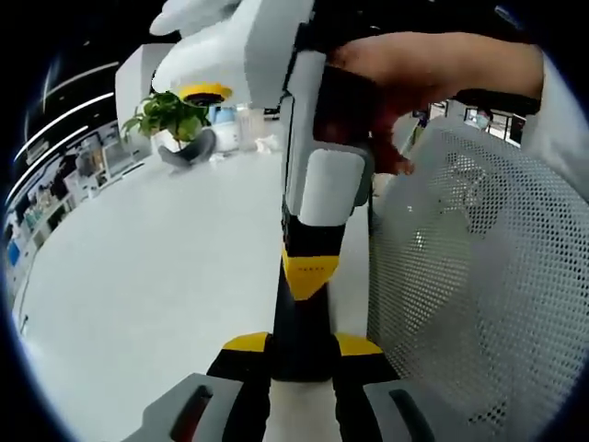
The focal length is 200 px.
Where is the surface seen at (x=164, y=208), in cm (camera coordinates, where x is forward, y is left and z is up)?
(27.1, 24.4, 5.1)

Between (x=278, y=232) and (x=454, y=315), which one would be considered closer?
(x=454, y=315)

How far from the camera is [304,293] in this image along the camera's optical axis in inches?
4.14

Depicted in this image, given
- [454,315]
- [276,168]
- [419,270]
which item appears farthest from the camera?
[276,168]

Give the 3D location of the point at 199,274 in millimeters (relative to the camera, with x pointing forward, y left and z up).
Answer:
(167, 102, -36)

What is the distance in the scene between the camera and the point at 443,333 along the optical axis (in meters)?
0.095

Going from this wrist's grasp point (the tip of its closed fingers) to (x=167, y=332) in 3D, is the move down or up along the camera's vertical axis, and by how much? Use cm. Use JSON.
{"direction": "down", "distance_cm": 2.8}

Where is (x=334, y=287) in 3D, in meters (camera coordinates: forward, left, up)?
(0.158, -0.025, -0.042)

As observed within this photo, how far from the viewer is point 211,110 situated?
0.424m

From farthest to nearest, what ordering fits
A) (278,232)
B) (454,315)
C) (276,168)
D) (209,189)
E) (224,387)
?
(276,168)
(209,189)
(278,232)
(454,315)
(224,387)

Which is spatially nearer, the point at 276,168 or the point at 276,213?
the point at 276,213

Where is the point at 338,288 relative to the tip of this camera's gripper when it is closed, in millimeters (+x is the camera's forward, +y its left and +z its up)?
(33, -31, 8)

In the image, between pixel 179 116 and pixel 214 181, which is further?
pixel 179 116

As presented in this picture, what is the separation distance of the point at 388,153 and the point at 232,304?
0.508 ft

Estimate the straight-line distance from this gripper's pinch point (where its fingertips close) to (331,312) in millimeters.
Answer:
29

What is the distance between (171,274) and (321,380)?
0.560ft

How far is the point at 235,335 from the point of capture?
0.405 ft

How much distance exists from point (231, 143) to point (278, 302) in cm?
52.7

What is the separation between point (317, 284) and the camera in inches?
3.97

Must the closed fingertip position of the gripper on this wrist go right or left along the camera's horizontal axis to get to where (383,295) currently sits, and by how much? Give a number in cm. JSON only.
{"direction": "right", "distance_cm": 7.5}

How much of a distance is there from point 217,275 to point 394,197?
210mm

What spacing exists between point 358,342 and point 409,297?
0.248 ft

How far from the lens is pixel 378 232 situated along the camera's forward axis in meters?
0.218

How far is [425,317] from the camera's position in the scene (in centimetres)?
11.6

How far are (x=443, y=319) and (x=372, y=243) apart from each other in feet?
0.425

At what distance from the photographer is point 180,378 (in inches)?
3.52

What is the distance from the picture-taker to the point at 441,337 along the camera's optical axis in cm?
9.5
